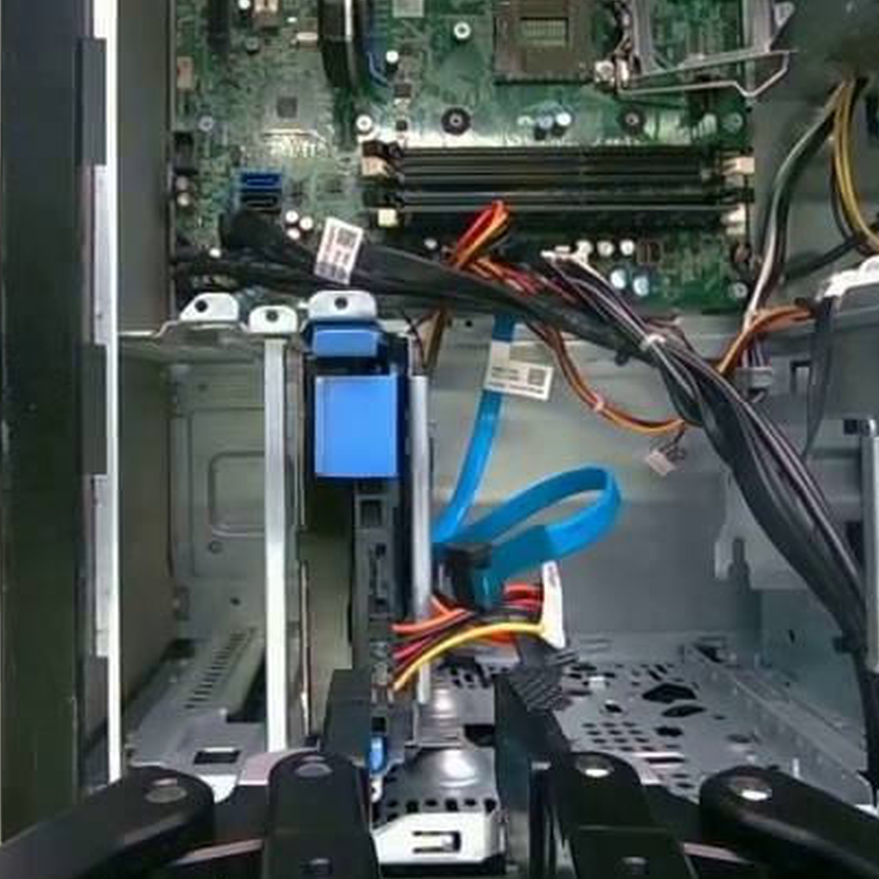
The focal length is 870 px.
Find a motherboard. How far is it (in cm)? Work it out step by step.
Location: (434, 29)
Edges: (175, 69), (743, 76)
Apparent size = √((743 - 175)² + (76 - 69)²) = 568 px
Real size ≈ 23.6 cm
Depth = focal length × real size / apparent size = 870 × 23.6 / 568 = 36.1 cm
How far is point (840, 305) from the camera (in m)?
0.293
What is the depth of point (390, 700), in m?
0.217
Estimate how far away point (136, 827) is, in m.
0.099
